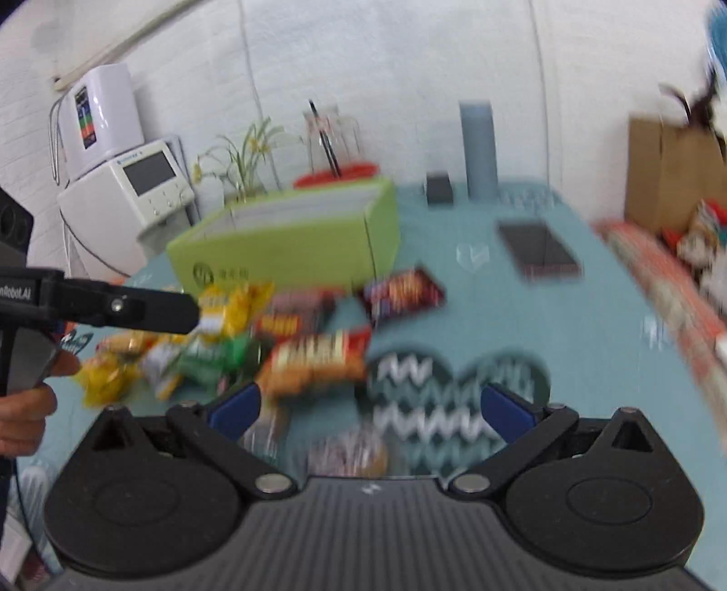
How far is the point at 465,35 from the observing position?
20.65 inches

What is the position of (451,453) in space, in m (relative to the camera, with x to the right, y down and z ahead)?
(0.047, 0.093, 0.191)

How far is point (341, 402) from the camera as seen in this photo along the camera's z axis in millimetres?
242

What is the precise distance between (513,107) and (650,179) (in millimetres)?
336

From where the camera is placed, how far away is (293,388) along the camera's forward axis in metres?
0.21

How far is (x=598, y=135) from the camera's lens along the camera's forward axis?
1.863 ft

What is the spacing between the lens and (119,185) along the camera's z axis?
0.62 meters

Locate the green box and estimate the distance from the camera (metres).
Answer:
[282, 246], 0.339 metres

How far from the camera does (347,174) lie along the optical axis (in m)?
0.69

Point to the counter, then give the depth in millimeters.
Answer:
[568, 318], 272 millimeters

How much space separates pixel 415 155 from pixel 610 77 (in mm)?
512

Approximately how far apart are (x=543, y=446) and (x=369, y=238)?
0.27m

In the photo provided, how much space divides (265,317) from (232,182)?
544 millimetres

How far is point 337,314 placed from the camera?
0.34 meters

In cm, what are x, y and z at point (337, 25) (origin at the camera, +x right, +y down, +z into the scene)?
(-8.3, -61.4, 55.8)

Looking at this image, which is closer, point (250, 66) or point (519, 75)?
point (519, 75)

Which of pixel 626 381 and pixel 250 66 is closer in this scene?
pixel 626 381

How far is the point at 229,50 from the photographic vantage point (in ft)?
2.02

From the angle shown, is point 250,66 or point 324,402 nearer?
point 324,402
